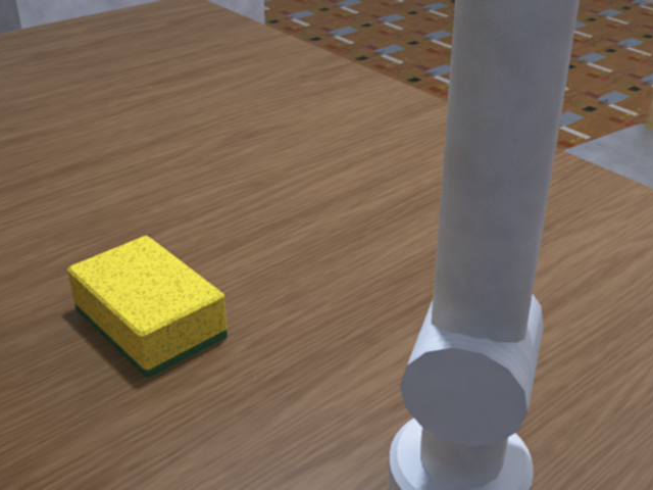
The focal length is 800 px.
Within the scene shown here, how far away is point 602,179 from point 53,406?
20.93 inches

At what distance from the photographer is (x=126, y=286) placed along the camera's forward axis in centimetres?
55.3

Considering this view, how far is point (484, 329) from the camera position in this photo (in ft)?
1.157

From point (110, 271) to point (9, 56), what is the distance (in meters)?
0.578

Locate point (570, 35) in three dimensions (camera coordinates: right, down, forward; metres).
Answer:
(0.090, -0.077, 0.289)

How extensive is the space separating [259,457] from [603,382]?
23.3cm

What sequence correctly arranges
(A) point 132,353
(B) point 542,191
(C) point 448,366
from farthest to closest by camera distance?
1. (A) point 132,353
2. (C) point 448,366
3. (B) point 542,191

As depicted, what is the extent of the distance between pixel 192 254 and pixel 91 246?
85mm

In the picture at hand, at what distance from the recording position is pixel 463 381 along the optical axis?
1.178 feet

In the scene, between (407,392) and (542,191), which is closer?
(542,191)

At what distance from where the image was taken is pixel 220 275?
24.80 inches

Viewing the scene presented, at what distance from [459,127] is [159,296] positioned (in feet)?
0.971

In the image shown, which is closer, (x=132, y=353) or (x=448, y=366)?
(x=448, y=366)

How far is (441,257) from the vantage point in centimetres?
35.1

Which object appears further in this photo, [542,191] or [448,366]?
[448,366]

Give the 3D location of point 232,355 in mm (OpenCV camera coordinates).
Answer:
(-65, 76, 551)

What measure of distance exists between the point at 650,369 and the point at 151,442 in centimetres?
33.2

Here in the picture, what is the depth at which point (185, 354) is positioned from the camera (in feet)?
1.787

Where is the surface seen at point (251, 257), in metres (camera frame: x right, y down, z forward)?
(-0.061, 0.010, 0.650)

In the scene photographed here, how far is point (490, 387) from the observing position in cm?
35.6

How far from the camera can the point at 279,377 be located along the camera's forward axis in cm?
53.2

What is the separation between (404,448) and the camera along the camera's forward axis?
1.423ft

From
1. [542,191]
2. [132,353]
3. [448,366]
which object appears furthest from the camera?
[132,353]
